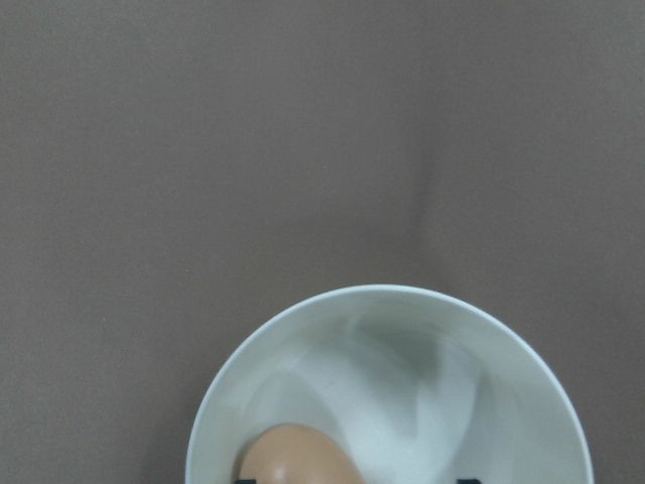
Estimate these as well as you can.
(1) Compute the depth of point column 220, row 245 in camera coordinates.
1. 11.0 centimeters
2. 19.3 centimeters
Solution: 2
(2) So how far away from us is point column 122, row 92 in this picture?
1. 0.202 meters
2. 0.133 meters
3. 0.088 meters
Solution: 1
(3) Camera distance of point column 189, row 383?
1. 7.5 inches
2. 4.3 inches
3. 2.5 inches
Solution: 1
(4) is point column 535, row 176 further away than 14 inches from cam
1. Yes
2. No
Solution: 2
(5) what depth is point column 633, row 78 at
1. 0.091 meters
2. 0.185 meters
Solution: 2
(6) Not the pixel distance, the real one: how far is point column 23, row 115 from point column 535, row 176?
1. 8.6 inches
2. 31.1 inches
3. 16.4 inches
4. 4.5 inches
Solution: 1
